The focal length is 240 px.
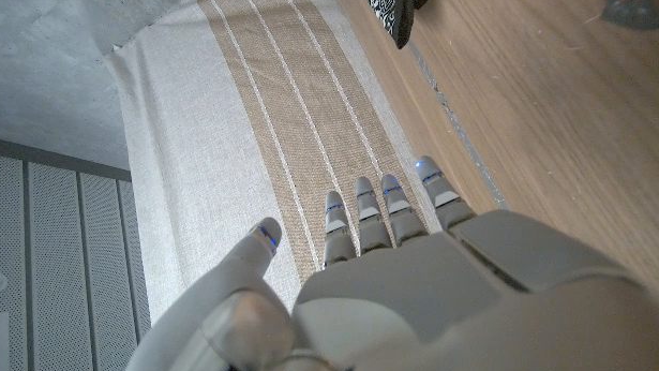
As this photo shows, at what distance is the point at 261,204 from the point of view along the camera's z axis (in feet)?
2.107

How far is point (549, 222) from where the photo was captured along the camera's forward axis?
0.214 m

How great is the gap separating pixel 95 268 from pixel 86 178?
48.5 centimetres

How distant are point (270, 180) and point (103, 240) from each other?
122.8 cm

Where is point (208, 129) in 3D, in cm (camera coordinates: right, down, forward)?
(-37.5, -15.9, 73.6)

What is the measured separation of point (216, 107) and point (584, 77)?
80.2 centimetres

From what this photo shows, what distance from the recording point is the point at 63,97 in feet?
3.341

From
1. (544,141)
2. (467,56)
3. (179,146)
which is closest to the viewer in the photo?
(544,141)

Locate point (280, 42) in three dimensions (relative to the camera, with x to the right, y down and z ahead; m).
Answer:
(-0.152, -0.402, 0.736)

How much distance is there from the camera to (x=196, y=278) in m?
0.647

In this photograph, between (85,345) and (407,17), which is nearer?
(407,17)

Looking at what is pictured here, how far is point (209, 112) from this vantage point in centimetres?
74.8

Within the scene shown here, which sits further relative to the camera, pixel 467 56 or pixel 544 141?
pixel 467 56

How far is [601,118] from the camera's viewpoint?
0.448 feet

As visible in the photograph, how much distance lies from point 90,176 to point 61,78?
58.7 cm

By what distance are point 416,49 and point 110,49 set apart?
1192 mm

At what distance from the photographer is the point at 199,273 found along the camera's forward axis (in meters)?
0.647

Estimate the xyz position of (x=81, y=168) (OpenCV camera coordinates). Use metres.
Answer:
(-1.376, -0.083, 1.316)

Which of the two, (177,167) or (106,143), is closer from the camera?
(177,167)

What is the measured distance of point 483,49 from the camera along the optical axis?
205 millimetres

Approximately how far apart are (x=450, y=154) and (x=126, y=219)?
1.737 metres

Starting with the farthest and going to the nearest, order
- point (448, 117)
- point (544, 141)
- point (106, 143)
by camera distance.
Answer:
point (106, 143) > point (448, 117) > point (544, 141)

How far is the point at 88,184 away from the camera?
1.314 meters
